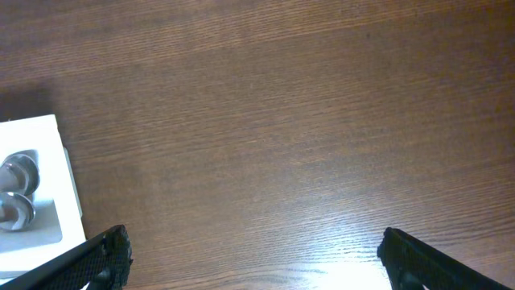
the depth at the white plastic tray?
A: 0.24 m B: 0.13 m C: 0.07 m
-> A
